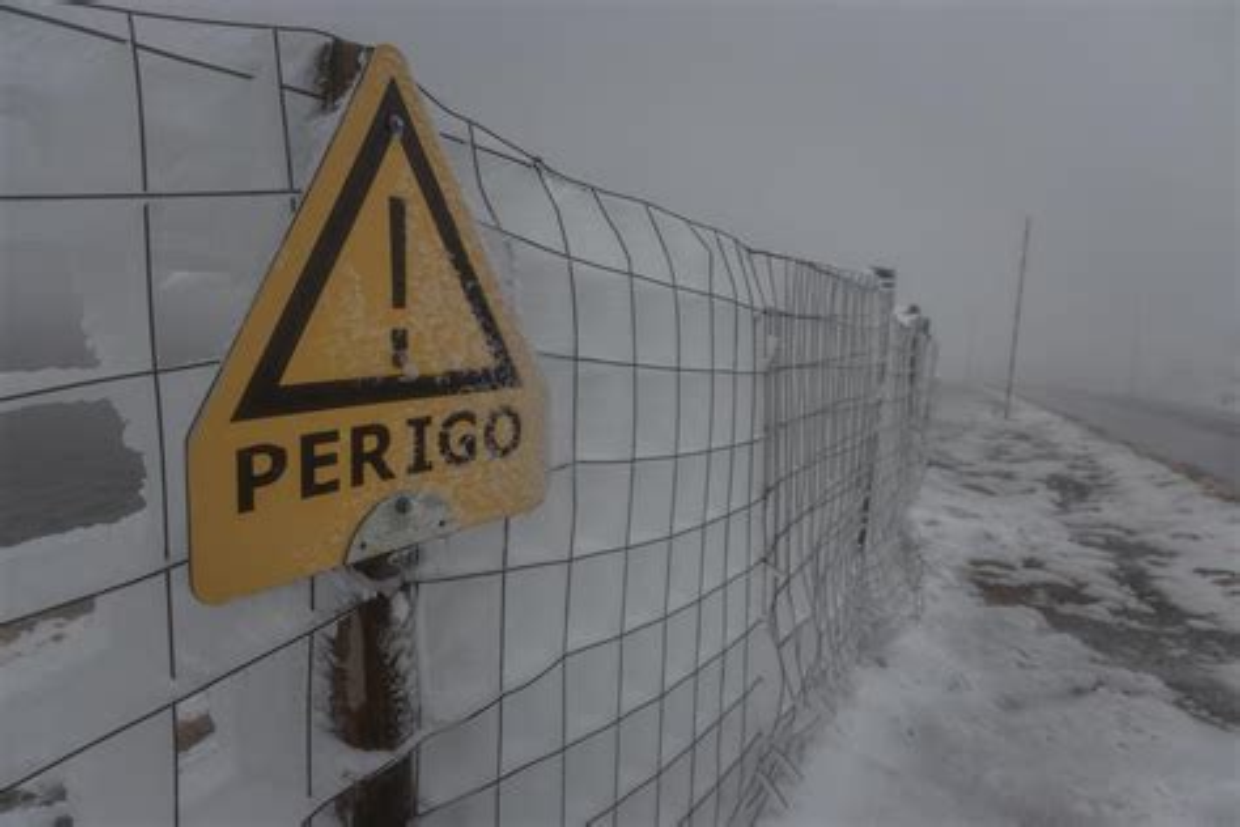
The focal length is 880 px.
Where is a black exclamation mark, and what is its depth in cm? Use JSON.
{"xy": [398, 276], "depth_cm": 57.2}
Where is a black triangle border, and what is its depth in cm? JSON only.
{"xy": [320, 273], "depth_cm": 53.3}
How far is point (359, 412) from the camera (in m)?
0.558
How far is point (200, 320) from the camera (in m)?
0.589
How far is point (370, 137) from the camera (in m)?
0.552
